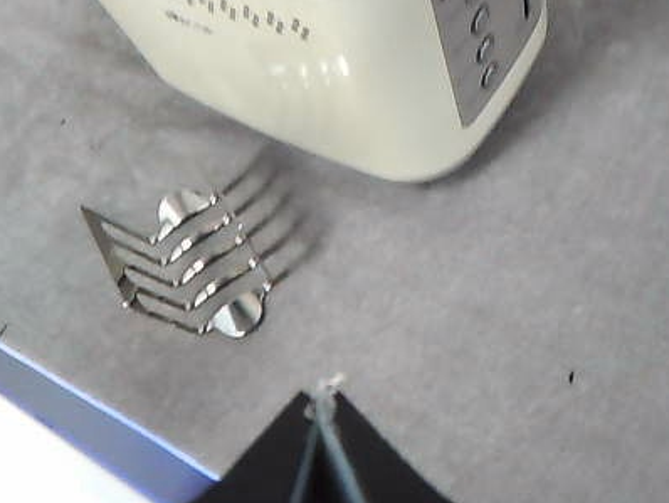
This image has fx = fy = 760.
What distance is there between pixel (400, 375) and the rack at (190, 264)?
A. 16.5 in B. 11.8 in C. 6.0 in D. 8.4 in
C
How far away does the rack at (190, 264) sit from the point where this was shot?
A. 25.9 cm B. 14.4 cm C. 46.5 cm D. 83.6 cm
C
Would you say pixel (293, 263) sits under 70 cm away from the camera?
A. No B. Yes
B
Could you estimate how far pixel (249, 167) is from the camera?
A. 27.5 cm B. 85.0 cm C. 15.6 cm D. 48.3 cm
D
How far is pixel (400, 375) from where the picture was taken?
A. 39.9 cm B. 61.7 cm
A
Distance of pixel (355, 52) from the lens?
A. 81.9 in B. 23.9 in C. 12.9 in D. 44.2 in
C
